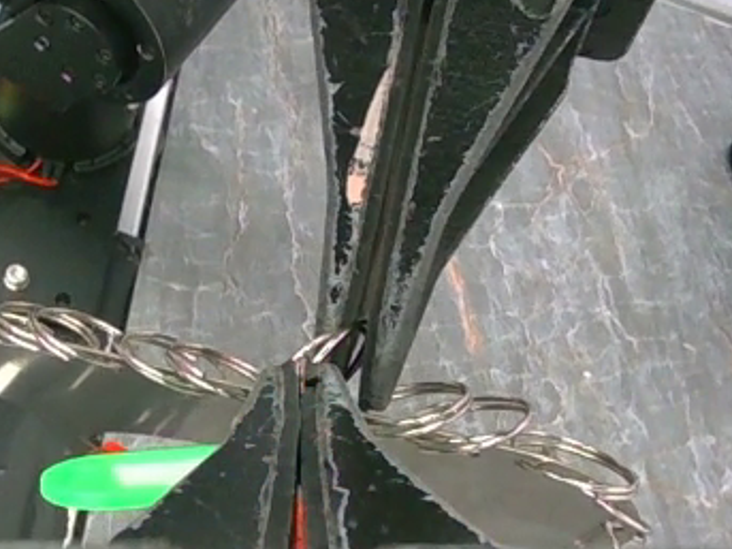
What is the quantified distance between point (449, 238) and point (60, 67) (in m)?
0.20

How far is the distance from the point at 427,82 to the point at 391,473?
62 millimetres

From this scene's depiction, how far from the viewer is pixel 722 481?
47.8 centimetres

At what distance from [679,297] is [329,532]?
18.66 inches

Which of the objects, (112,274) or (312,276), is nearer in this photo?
(112,274)

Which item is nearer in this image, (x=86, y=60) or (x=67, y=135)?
(x=86, y=60)

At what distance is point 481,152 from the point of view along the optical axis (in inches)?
5.57

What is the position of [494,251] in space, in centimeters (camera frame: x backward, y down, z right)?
(-48.6, -1.2, 6.5)

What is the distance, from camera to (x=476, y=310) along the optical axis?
0.47 meters

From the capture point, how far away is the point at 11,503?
34.1 centimetres

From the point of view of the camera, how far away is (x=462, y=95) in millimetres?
135

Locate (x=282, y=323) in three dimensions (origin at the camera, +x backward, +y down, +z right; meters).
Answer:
(-0.421, 0.022, -0.039)

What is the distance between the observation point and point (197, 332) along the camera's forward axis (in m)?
0.40

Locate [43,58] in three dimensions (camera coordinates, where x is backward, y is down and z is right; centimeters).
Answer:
(-32.0, -7.6, -11.4)

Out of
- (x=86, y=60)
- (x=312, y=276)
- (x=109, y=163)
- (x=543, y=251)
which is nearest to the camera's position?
(x=86, y=60)

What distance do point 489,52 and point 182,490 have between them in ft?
0.24

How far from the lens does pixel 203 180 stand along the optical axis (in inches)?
17.24

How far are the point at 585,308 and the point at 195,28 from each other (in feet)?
0.87

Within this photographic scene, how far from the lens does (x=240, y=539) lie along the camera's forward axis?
0.08 meters

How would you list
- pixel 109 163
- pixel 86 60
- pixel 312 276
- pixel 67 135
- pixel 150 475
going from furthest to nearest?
pixel 312 276 > pixel 109 163 > pixel 67 135 > pixel 86 60 > pixel 150 475

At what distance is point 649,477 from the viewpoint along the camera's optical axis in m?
0.46

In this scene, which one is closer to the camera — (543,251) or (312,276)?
(312,276)

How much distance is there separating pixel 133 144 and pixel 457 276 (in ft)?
0.56
